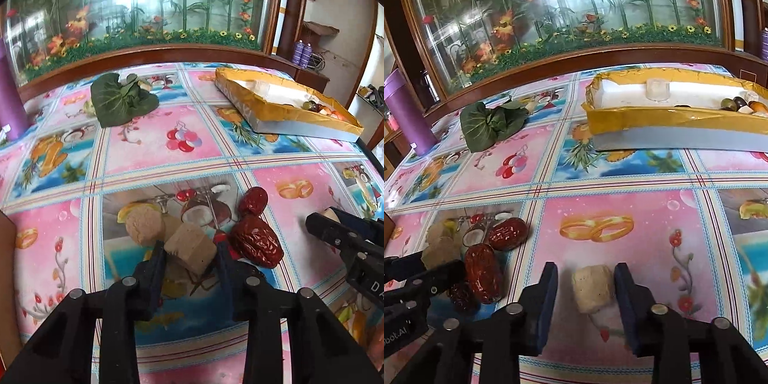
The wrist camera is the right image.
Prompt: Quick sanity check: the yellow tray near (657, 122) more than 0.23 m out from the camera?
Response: Nope

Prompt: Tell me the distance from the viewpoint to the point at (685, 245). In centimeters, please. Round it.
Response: Approx. 12 cm

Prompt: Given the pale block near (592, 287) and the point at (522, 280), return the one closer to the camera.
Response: The pale block near (592, 287)

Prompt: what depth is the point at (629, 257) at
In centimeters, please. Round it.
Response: Approx. 13 cm

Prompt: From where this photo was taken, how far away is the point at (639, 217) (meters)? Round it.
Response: Approx. 0.15 m

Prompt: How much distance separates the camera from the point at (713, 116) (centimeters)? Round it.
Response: Approx. 15 cm

